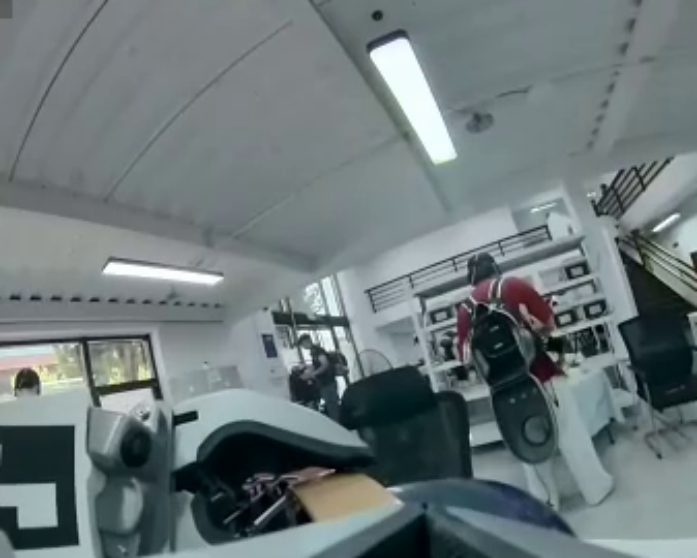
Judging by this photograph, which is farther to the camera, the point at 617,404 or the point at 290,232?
the point at 290,232

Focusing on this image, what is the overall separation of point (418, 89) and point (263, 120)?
101.0 centimetres

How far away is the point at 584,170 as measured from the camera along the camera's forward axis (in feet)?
9.591

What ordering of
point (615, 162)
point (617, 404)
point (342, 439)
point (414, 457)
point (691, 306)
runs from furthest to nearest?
1. point (691, 306)
2. point (615, 162)
3. point (617, 404)
4. point (414, 457)
5. point (342, 439)

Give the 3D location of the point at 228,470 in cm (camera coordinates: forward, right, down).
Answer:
(15.6, -7.3, 10.2)

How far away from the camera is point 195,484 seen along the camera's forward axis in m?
0.141

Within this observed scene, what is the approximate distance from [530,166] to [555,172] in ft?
0.968

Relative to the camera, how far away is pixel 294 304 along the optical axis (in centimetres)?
489.1

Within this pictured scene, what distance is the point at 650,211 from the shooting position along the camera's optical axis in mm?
3676

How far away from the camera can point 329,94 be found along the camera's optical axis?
1.994 metres

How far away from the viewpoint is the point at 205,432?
154 millimetres

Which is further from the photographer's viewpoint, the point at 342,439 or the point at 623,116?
the point at 623,116

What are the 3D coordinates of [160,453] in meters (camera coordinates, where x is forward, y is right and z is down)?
(0.136, -0.099, 0.080)

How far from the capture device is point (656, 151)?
8.255 ft

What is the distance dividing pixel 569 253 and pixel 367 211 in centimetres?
227.5

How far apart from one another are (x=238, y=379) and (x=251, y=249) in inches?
81.66

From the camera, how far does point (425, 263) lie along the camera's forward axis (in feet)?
15.525

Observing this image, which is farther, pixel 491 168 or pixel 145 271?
pixel 491 168

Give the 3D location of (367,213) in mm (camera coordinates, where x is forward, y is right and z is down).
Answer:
(3550, 192, -720)

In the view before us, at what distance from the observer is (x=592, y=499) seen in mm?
1144

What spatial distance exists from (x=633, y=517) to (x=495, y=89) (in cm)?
297.3

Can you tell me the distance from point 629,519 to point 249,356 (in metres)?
5.214

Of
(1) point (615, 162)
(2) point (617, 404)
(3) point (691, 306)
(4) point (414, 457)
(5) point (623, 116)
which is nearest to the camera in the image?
(4) point (414, 457)
